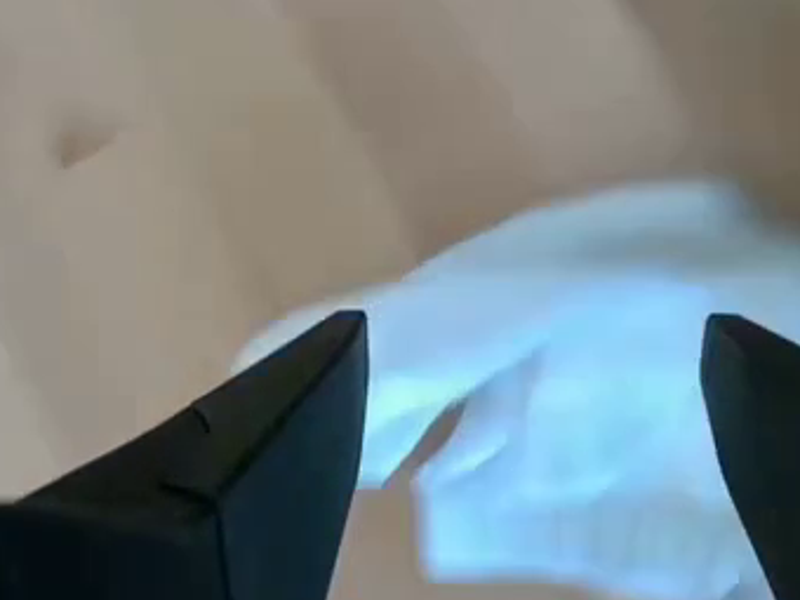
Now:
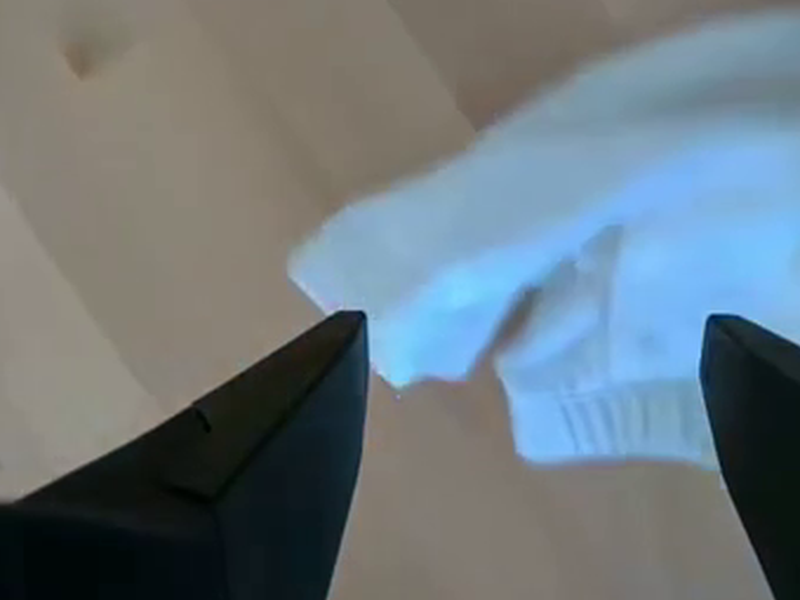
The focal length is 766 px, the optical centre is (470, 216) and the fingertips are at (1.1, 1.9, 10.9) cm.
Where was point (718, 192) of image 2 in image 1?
[632, 331]
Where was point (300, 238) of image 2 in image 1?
[243, 337]
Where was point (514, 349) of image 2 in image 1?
[436, 461]
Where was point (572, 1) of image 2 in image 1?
[515, 155]
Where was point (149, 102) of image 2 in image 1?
[120, 196]
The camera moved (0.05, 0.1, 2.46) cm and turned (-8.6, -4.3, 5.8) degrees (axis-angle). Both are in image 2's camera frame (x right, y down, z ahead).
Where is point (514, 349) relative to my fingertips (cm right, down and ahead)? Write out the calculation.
Match in image 1: (436, 461)
Lens distortion: small
Without the rotation = (436, 461) rotated by (8.6, 4.3, -5.8) degrees = (512, 339)
Disparity in y = 339 − 349 = -10 px
Pixels from centre = 339 − 216 = 123 px
Depth = (focal length × move down − pixels from centre × move ahead) / disparity = (766 × 0.1 − 123 × 2.46) / (-10) = (76.6 − 302.58) / (-10) = -225.98 / (-10) = 22.6 cm
Right of the camera = (x − centre x) × depth / focal length = (514 − 470) × 22.6 / 766 = 1.3 cm
Down from the camera = (y − centre y) × depth / focal length = (349 − 216) × 22.6 / 766 = 3.9 cm
From the fingertips = (right, down, depth) − fingertips = (1.3, 3.9, 22.6) − (1.1, 1.9, 10.9) = (0.2, 2.0, 11.7) cm
If I closed now, would that point be between the fingertips? no
